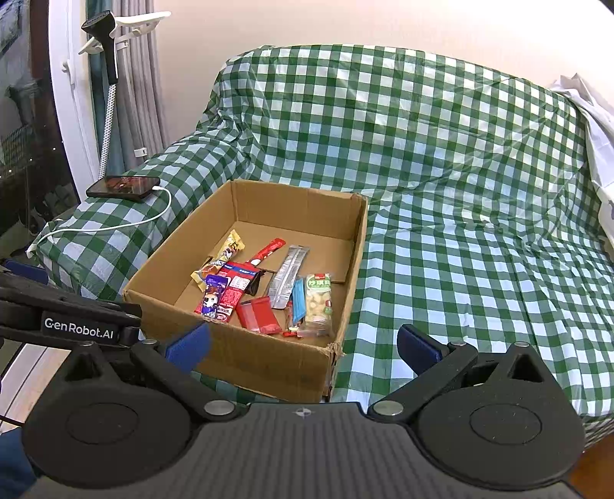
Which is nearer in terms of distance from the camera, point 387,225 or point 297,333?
point 297,333

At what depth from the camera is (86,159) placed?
0.898 m

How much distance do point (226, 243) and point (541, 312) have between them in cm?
62.9

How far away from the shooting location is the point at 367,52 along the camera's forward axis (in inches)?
25.11

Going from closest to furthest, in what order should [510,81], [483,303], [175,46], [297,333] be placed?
[297,333]
[483,303]
[510,81]
[175,46]

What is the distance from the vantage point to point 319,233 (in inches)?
23.05

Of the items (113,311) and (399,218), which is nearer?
(113,311)

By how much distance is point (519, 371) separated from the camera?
69 mm

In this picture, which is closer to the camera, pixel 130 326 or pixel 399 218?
pixel 130 326

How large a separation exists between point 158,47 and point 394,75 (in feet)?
3.062

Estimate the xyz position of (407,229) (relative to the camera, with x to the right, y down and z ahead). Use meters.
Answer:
(0.242, -0.063, 0.646)

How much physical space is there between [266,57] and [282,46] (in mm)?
120

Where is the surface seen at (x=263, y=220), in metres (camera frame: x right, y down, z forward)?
(-0.088, -0.075, 0.604)

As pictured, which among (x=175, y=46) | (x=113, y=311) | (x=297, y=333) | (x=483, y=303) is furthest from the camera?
(x=175, y=46)

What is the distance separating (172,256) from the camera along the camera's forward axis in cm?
41.4

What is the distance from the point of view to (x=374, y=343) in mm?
411

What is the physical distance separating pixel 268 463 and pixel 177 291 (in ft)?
1.451

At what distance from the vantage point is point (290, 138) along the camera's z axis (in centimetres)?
77.9

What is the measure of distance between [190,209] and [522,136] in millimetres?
922

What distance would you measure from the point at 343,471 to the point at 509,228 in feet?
2.725

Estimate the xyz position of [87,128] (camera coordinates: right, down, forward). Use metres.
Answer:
(-0.876, -0.517, 0.823)

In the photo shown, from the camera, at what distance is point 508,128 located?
0.615m

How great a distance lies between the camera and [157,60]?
0.864m
